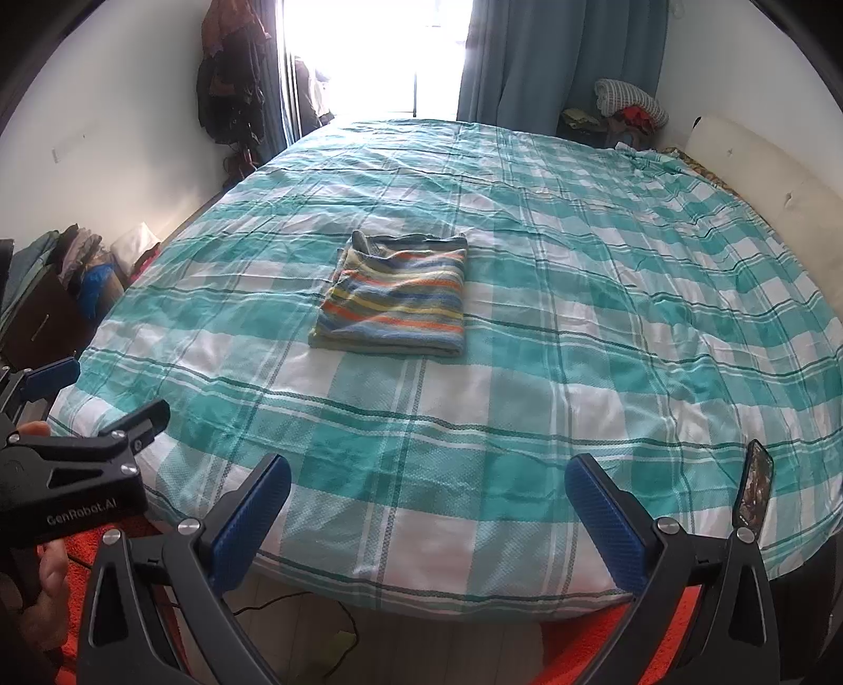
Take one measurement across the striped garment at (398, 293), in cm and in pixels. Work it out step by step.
True size ≈ 17.7 cm
Endpoints: (328, 289), (461, 297)
Size in pixels = √((461 - 328)² + (297 - 289)²) = 133 px
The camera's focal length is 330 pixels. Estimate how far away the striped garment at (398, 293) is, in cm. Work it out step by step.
Distance from the camera = focal length · true size / size in pixels = 330 · 17.7 / 133 = 43.9 cm
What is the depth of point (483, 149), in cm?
98.7
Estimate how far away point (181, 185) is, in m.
1.54
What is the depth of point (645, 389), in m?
0.37
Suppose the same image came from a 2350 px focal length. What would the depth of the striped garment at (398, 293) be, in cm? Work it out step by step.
Distance from the camera = focal length · true size / size in pixels = 2350 · 17.7 / 133 = 312.7 cm
